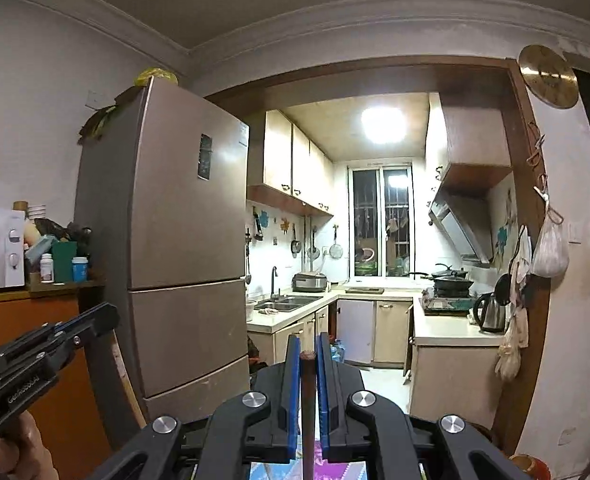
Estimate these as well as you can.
(1) Where in the image do you see the tall brown fridge, and how far from the camera (in cm)?
Solution: (x=184, y=245), 94 cm
(2) I'm trying to figure out how much farther back point (x=383, y=393) is than point (x=463, y=375). Any idea?
Solution: 100 cm
(3) Give a pixel on the kettle, and its distance along the optical axis in cm.
Solution: (x=489, y=312), 128 cm
